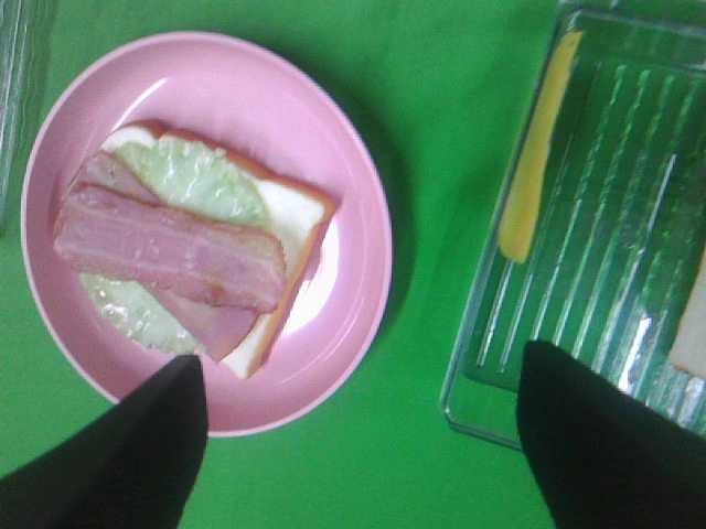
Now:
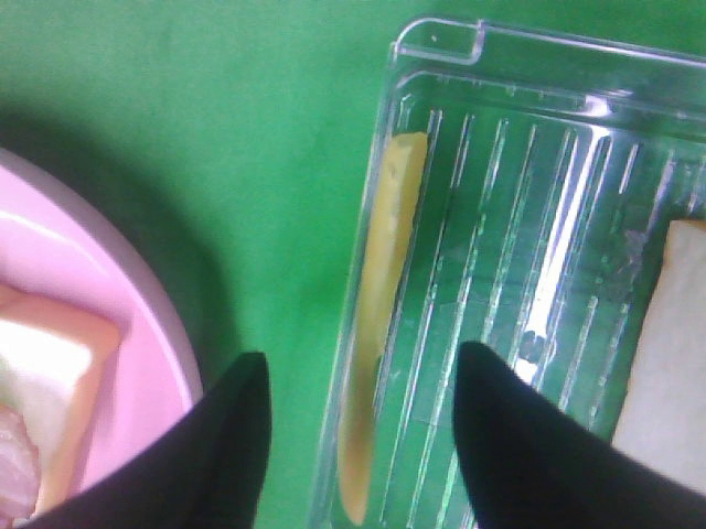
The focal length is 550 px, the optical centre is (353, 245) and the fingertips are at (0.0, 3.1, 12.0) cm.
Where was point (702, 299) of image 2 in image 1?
out of view
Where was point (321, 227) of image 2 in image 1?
[481, 142]
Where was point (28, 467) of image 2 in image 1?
[278, 277]
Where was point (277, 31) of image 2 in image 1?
[471, 1]
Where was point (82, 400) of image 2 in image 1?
[308, 246]
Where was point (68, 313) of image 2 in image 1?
[304, 188]
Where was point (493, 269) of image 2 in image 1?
[603, 176]
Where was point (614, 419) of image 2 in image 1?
[685, 299]
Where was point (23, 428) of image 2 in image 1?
[281, 249]
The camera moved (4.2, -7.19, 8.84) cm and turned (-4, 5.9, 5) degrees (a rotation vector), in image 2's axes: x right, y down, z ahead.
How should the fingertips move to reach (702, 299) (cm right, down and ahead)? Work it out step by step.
Same point in image 1: out of view, so can't triangulate
Depth ≈ 16.4 cm
Right of the camera = (x - centre x) * depth / focal length = (702 - 353) * 16.4 / 550 = 10.4 cm
Down from the camera = (y - centre y) * depth / focal length = (299 - 245) * 16.4 / 550 = 1.6 cm
Offset = (right, down, depth) - fingertips = (10.4, 1.6, 16.4) - (0.0, 3.1, 12.0) = (10.4, -1.5, 4.4) cm
If I closed now, would that point be between the fingertips? no
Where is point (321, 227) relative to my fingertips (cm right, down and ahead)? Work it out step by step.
Same point in image 1: (481, 142)
Lens distortion: small
Without the rotation = (481, 142) rotated by (4, -5.9, -5) degrees = (413, 96)
Shift in y = 96 - 227 = -131 px
Pixels from centre = 96 - 245 = -149 px
Depth = (focal length * move down - pixels from centre * move ahead) / shift = (550 * (-7.19) - (-149) * 8.84) / (-131) = (-3954.5 - (-1317.16)) / (-131) = -2637.34 / (-131) = 20.1 cm
Right of the camera = (x - centre x) * depth / focal length = (321 - 353) * 20.1 / 550 = -1.2 cm
Down from the camera = (y - centre y) * depth / focal length = (227 - 245) * 20.1 / 550 = -0.7 cm
Offset = (right, down, depth) - fingertips = (-1.2, -0.7, 20.1) - (0.0, 3.1, 12.0) = (-1.2, -3.8, 8.1) cm
If I closed now, would that point be between the fingertips? no
